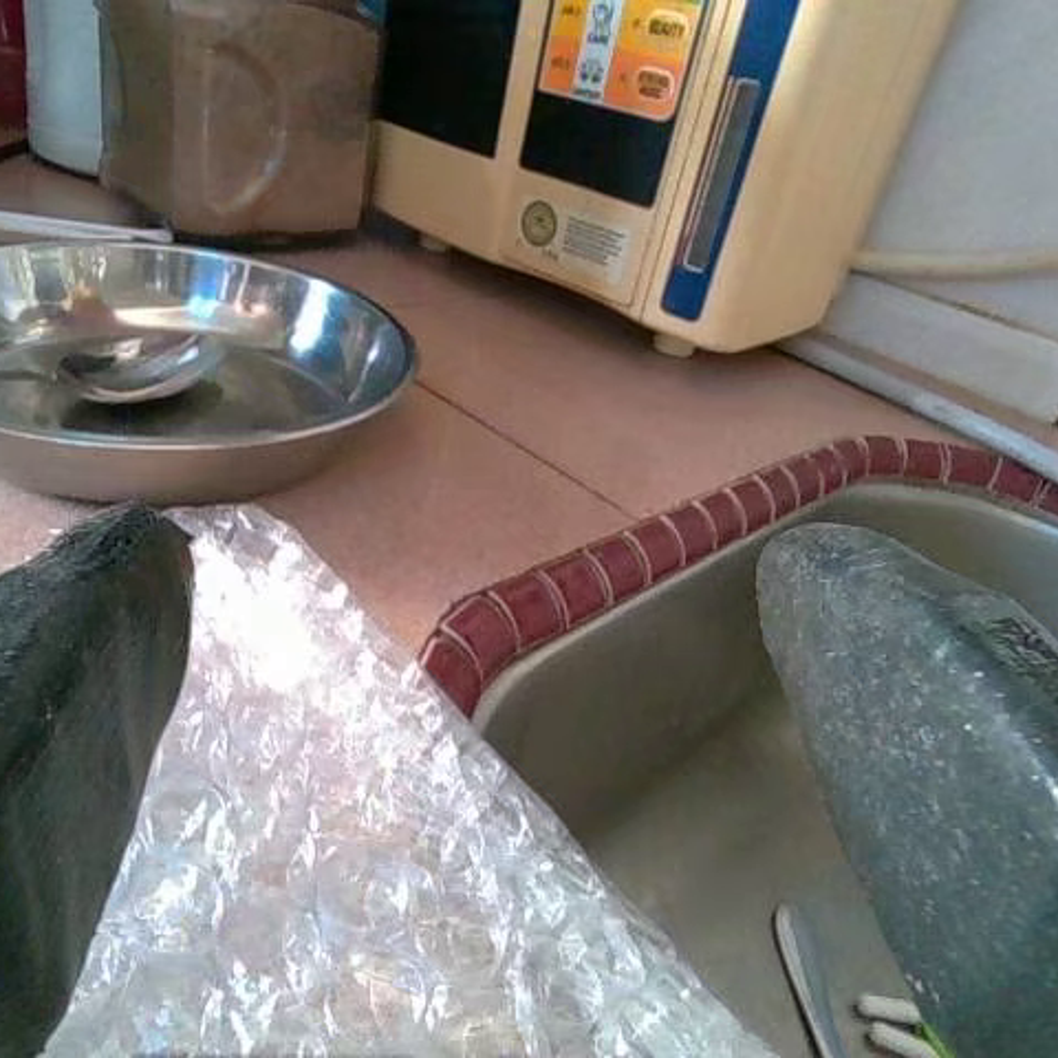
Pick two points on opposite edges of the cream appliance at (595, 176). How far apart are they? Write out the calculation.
Actual span ≈ 23.3 cm
Opposite edges: (378, 176), (884, 176)
Span in pixels = 884 - 378 = 506 px
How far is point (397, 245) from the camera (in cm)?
47.5
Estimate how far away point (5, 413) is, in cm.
26.1
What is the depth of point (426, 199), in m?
0.433
